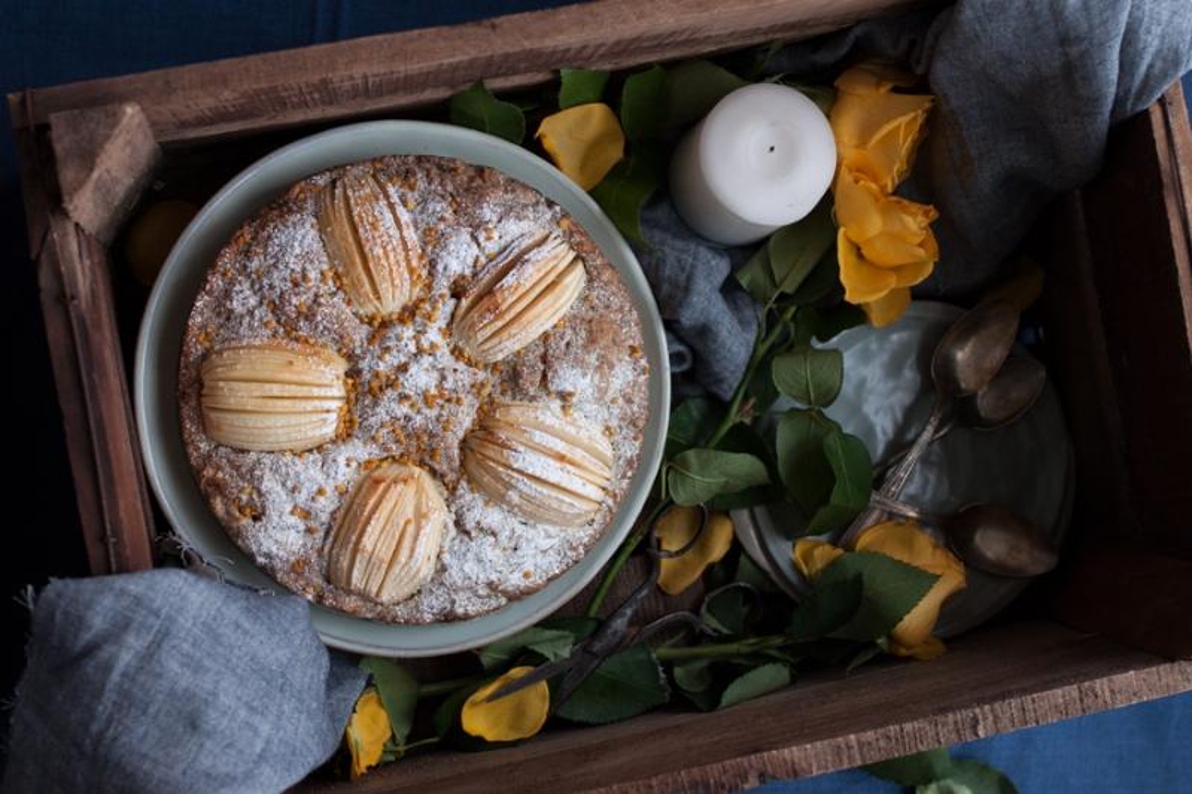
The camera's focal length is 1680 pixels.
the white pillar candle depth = 31.4 inches.
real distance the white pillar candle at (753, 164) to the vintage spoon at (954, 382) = 6.7 inches.
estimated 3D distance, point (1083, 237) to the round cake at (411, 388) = 14.1 inches.
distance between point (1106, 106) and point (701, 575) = 12.3 inches.
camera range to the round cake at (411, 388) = 30.5 inches.
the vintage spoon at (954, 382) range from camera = 34.4 inches.
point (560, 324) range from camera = 31.0 inches.
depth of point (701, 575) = 35.2 inches.
